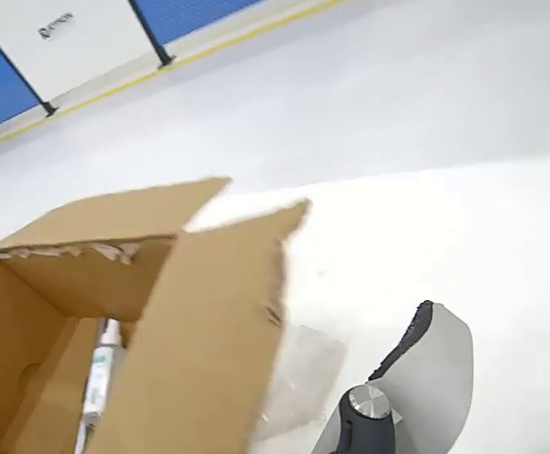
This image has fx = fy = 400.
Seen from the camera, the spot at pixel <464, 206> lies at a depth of 0.46 metres.
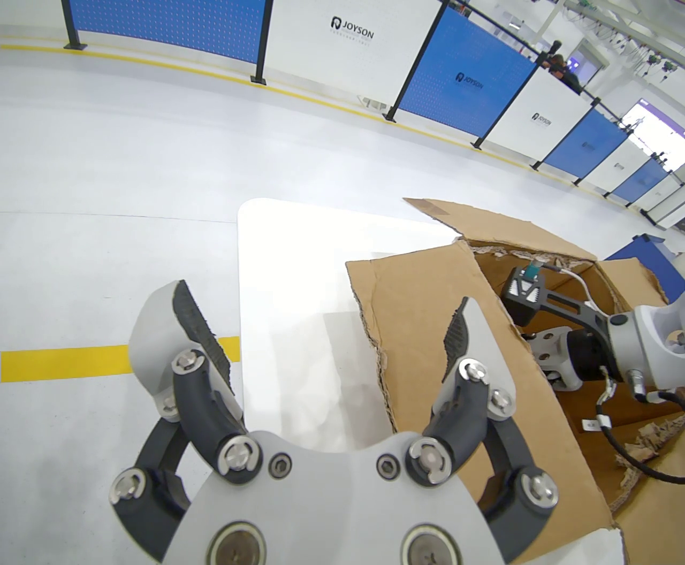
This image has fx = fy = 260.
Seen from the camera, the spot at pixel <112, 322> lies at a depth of 0.84 metres.
